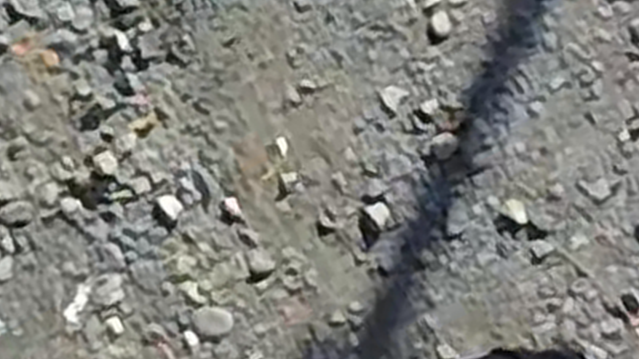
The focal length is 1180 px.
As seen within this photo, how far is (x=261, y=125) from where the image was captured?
4.916 feet

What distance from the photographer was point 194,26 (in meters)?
1.521

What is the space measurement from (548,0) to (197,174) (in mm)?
516

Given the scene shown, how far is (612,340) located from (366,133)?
15.65 inches

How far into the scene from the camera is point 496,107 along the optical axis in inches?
60.12

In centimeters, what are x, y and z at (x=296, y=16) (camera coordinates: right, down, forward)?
(-3.0, -21.2, 153.3)

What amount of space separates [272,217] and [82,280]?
244mm

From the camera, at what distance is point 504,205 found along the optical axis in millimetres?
1495

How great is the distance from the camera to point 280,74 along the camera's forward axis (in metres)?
1.517

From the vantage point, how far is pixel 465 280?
4.847 feet

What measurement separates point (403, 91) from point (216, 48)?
0.247m

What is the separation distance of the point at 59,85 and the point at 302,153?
0.320m

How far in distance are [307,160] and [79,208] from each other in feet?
0.949

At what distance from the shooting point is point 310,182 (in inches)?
58.68

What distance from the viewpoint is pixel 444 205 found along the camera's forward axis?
4.896ft

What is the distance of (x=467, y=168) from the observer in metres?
1.501

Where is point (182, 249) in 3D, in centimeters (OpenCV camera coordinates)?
(-16.8, 8.6, 146.4)

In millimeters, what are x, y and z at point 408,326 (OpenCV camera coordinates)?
(108, 179, 1460)
